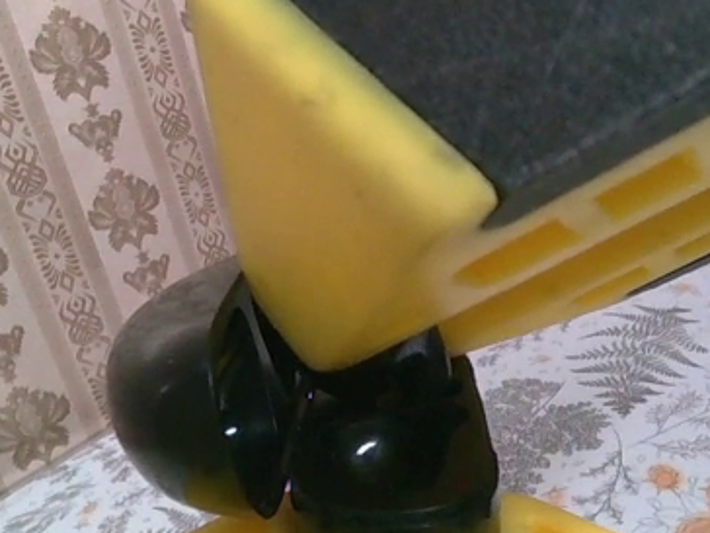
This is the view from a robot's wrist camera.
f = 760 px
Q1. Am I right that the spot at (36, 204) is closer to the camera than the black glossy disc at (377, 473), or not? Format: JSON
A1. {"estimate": false}

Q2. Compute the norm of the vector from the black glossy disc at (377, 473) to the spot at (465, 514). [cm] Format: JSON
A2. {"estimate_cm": 1.0}

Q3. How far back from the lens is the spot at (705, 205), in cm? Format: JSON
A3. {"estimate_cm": 6.8}

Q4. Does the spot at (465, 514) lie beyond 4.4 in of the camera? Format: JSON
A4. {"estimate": false}

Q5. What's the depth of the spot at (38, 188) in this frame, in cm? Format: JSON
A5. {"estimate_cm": 61.5}

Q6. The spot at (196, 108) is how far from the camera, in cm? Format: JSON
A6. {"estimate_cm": 70.3}

